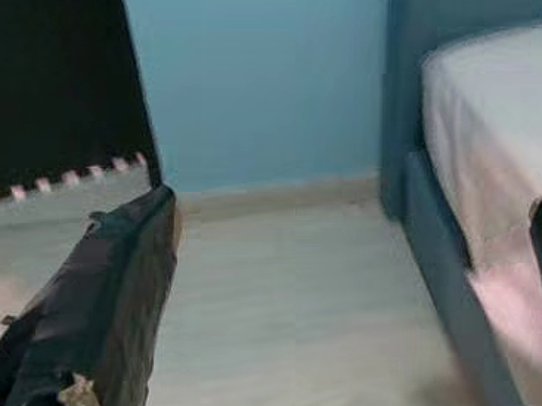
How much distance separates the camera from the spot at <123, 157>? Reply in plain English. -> I'd say 1187 mm.
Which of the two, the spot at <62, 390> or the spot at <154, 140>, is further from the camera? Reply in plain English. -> It would be the spot at <154, 140>.
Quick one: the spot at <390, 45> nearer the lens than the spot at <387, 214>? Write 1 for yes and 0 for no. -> 1
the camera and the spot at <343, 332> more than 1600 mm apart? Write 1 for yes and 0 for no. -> 0
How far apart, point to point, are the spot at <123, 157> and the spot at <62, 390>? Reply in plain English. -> Straight line: 1158 mm.
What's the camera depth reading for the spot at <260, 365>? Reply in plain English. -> Roughly 886 mm from the viewpoint.
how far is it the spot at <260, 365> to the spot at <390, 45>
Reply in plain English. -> I get 504 mm.
